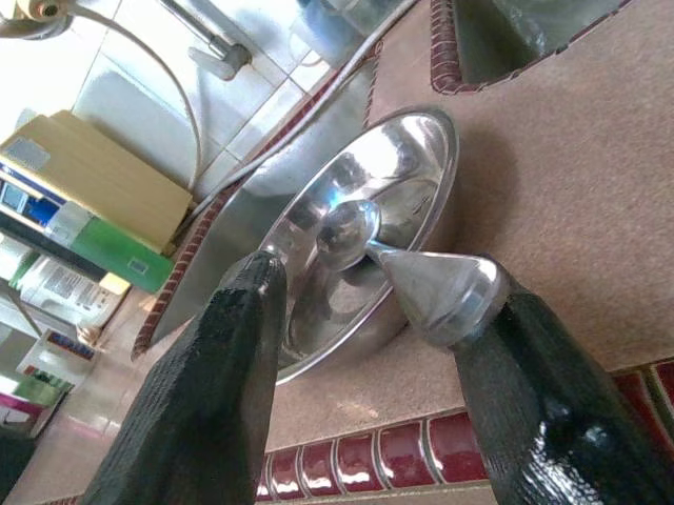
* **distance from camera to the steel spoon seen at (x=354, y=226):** 20.6 centimeters
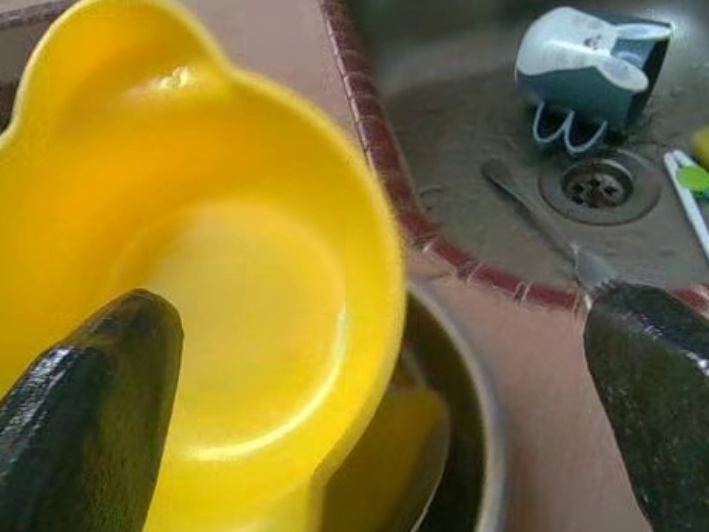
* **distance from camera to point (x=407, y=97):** 53.9 centimeters
